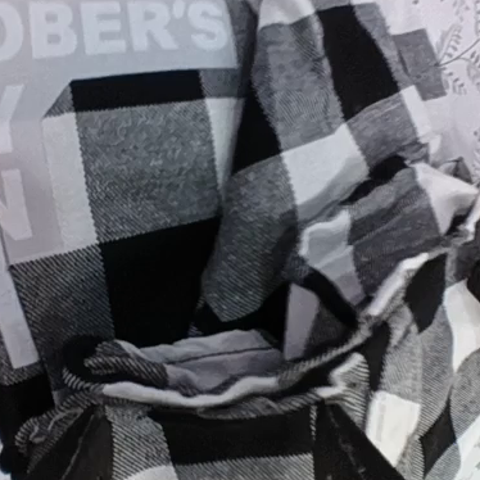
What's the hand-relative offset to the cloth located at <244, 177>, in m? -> 0.008 m to the right, 0.043 m up and 0.047 m forward
